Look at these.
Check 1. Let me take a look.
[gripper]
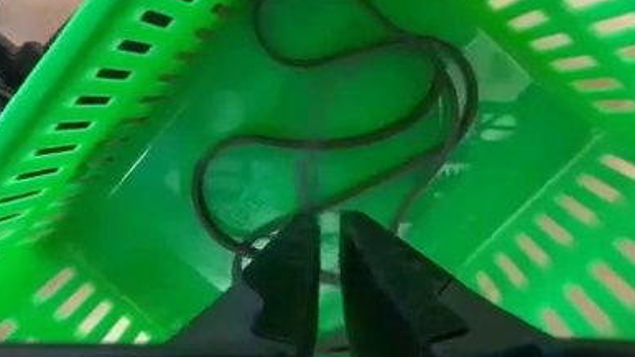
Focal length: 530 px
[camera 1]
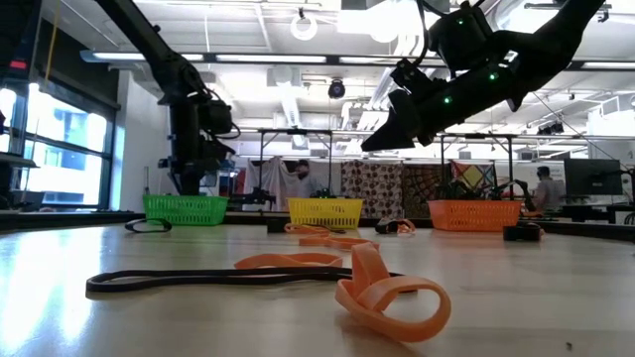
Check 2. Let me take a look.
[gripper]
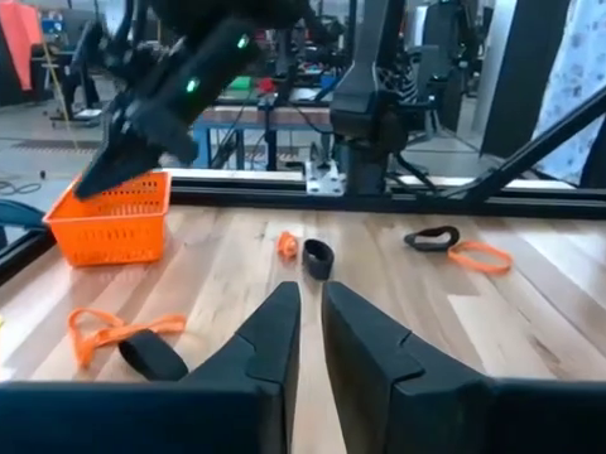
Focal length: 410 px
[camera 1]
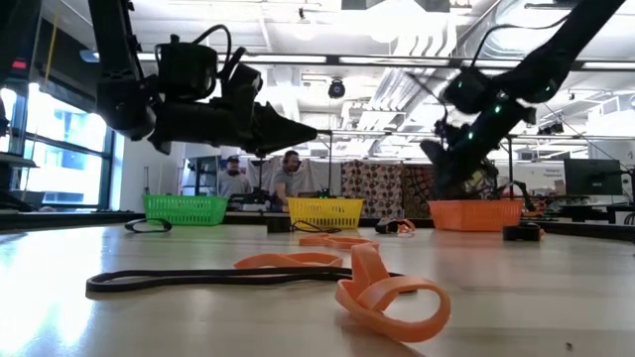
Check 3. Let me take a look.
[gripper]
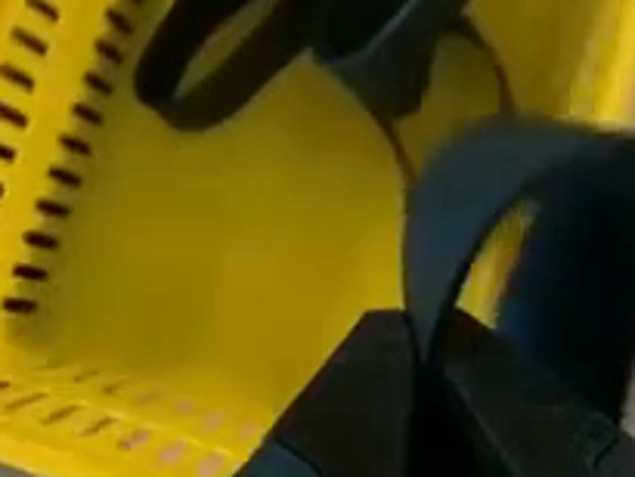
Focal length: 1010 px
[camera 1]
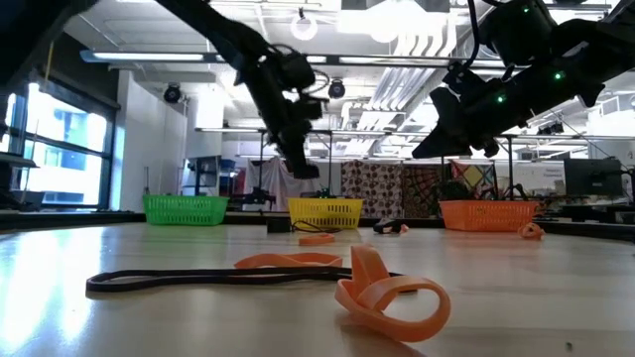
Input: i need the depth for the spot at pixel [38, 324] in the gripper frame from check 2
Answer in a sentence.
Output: The camera is 30.8 cm from the spot at pixel [38, 324] in the gripper frame from check 2.
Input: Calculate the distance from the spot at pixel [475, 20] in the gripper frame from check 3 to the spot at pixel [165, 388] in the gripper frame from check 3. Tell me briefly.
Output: Looks like 10.0 cm.
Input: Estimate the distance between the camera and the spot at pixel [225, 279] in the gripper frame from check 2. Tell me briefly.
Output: It's roughly 38.8 cm from the lens.
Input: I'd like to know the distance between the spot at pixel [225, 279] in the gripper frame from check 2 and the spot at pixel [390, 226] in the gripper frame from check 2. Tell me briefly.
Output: Roughly 23.2 cm in a straight line.
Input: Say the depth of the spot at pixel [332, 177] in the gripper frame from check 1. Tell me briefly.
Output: Around 14.3 cm.
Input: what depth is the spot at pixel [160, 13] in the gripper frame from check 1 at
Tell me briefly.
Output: 10.3 cm from the camera.
